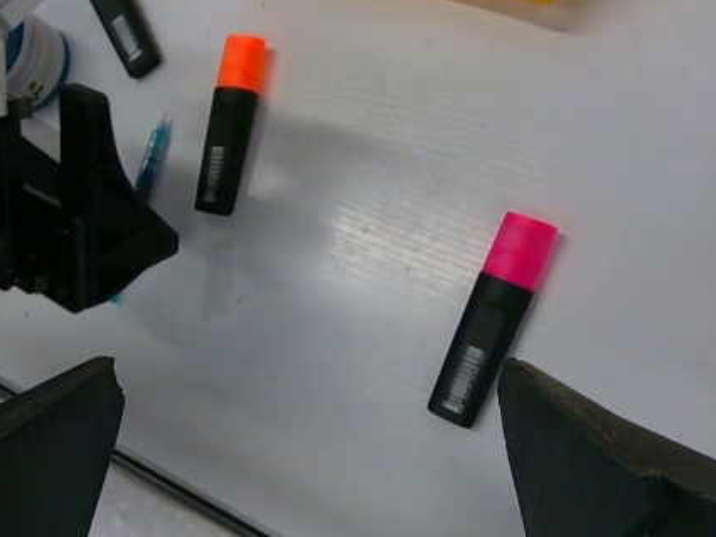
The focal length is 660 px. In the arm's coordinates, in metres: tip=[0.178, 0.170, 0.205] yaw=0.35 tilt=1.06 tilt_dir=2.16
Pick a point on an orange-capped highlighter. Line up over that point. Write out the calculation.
Orange-capped highlighter: pixel (241, 76)
Going straight down, the gripper lands at: (470, 380)
Gap right in the picture ≈ -0.125 m
Gap up in the picture ≈ 0.172 m
Picture right, in the arm's axes = (cos(yaw), sin(yaw)) = (cos(0.35), sin(0.35)) = (0.939, 0.343)
Picture up, in the arm's axes = (-sin(yaw), cos(yaw)) = (-0.343, 0.939)
Move = gap right × picture right + gap up × picture up = -0.125 × (0.939, 0.343) + 0.172 × (-0.343, 0.939) = (-0.176, 0.119) m
Goal = tip + move = (0.178, 0.170) + (-0.176, 0.119) = (0.002, 0.289) m
Length of the move = √((-0.176)² + 0.119²) = 0.212 m
Already lined up (within 0.02 m)? 0.212 ≥ 0.02, so no
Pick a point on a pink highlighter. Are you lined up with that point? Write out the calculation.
Pink highlighter: pixel (518, 260)
Going straight down, the gripper lands at: (470, 380)
Gap right in the picture ≈ 0.025 m
Gap up in the picture ≈ 0.056 m
Picture right, in the arm's axes = (cos(yaw), sin(yaw)) = (cos(0.35), sin(0.35)) = (0.939, 0.343)
Picture up, in the arm's axes = (-sin(yaw), cos(yaw)) = (-0.343, 0.939)
Move = gap right × picture right + gap up × picture up = 0.025 × (0.939, 0.343) + 0.056 × (-0.343, 0.939) = (0.004, 0.061) m
Goal = tip + move = (0.178, 0.170) + (0.004, 0.061) = (0.182, 0.231) m
Length of the move = √(0.004² + 0.061²) = 0.061 m
Lined up (within 0.02 m)? 0.061 ≥ 0.02, so no
